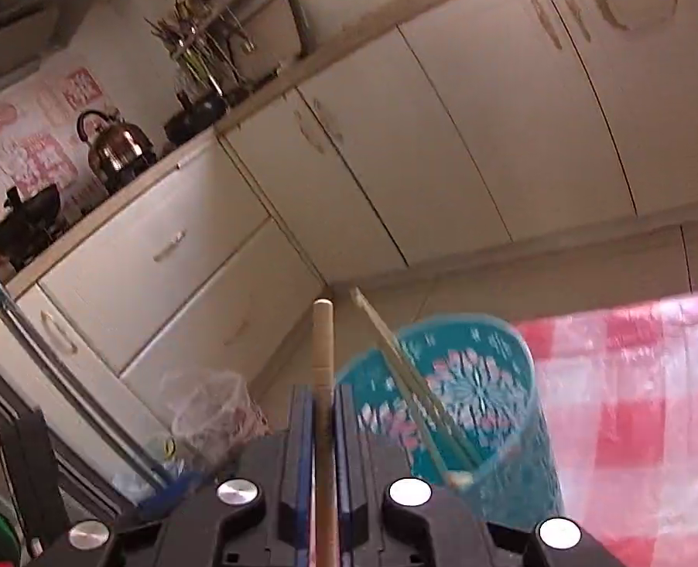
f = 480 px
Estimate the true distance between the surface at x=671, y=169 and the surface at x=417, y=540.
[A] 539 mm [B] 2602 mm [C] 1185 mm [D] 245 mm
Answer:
[C]
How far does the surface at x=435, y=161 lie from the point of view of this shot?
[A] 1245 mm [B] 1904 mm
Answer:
[A]
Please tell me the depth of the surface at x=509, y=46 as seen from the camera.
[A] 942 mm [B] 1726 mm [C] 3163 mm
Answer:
[A]
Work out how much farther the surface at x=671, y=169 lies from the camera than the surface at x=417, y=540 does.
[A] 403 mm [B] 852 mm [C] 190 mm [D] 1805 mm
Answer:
[B]
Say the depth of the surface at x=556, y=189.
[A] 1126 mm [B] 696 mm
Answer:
[A]
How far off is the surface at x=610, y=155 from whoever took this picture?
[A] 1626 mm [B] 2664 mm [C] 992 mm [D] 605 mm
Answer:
[C]
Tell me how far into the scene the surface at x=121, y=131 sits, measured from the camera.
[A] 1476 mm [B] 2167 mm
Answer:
[A]
